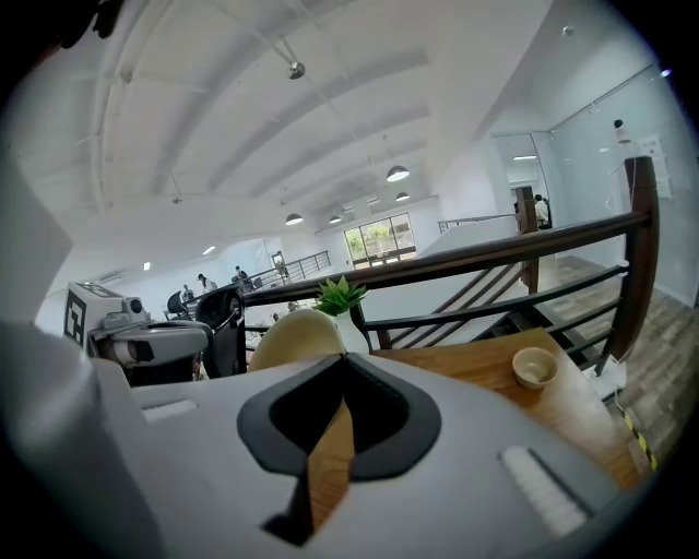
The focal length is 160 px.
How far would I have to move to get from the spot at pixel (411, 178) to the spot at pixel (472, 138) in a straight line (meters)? Approx. 4.97 meters.
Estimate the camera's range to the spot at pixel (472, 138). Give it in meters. Approx. 1.75 meters.
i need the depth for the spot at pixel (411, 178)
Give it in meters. Approx. 6.25 meters.
